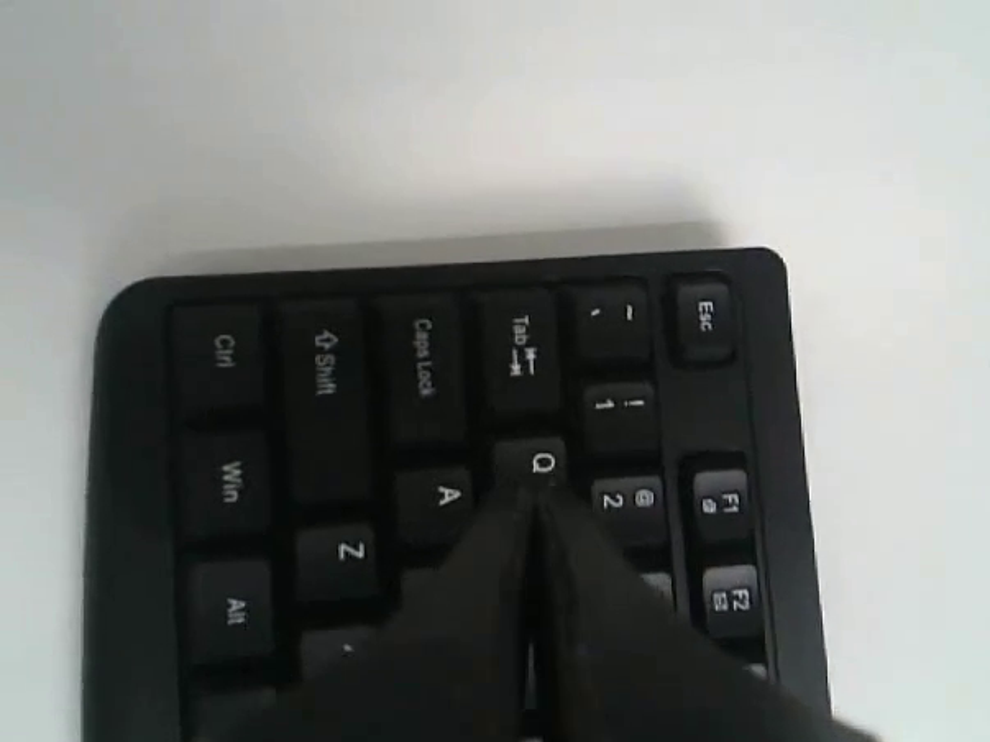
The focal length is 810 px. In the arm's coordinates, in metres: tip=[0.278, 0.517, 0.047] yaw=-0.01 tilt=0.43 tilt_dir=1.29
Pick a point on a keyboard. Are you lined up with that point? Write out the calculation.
Keyboard: at (304, 434)
Spot straight below the gripper: (496, 531)
Gap right in the picture: about -0.039 m
Gap up in the picture: about 0.021 m
Picture right, in the arm's axes = (cos(yaw), sin(yaw)) = (cos(-0.01), sin(-0.01)) = (1.000, -0.010)
Picture up, in the arm's axes = (-sin(yaw), cos(yaw)) = (0.010, 1.000)
Move = gap right * picture right + gap up * picture up = -0.039 * (1.000, -0.010) + 0.021 * (0.010, 1.000) = (-0.039, 0.021) m
Target = tip + move = (0.278, 0.517) + (-0.039, 0.021) = (0.239, 0.538) m
Length of the move = sqrt((-0.039)^2 + 0.021^2) = 0.044 m
Lined up (within 0.02 m)? 0.044 >= 0.02, so no
